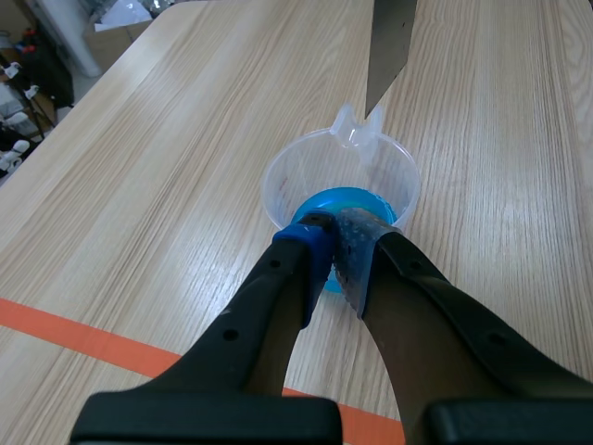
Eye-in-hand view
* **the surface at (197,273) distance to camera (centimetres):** 30
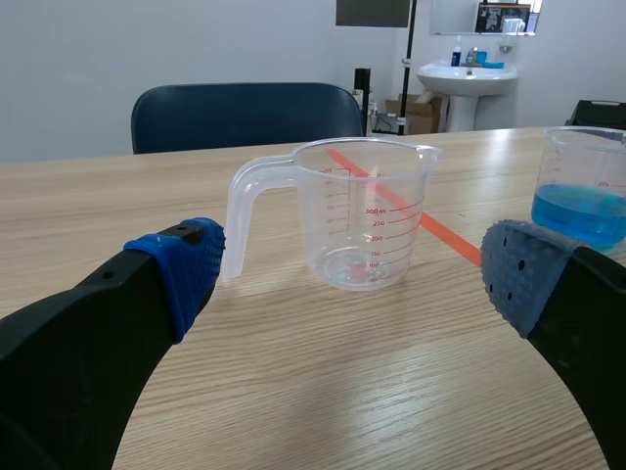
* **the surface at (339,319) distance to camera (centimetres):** 23
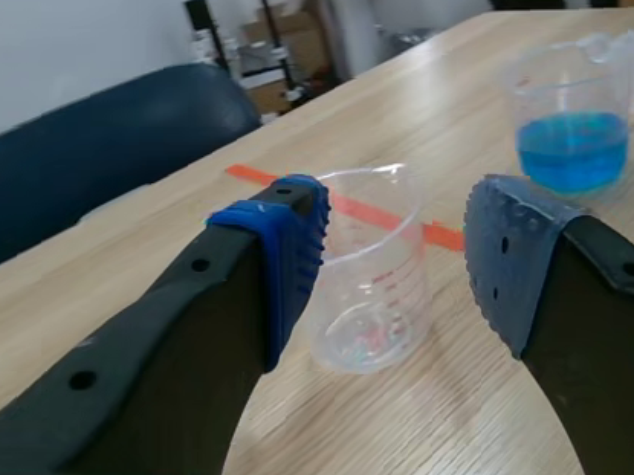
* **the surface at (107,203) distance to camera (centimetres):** 78
